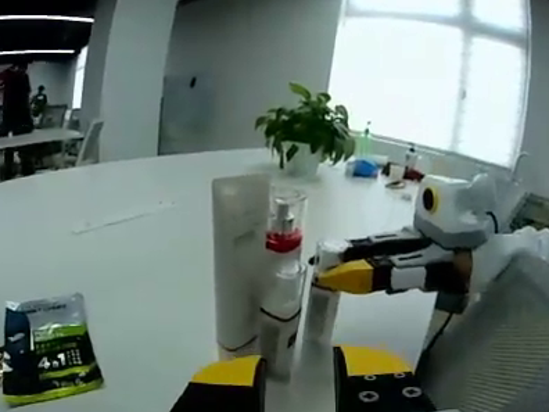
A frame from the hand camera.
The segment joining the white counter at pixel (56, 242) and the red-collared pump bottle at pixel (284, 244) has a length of 45 cm.
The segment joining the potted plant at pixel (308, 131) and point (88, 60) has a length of 309 cm.
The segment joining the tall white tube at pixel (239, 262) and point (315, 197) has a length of 67 cm.
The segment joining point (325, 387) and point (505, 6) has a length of 299 cm.
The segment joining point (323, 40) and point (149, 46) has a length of 182 cm.
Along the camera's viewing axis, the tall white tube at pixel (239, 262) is 22 cm out.
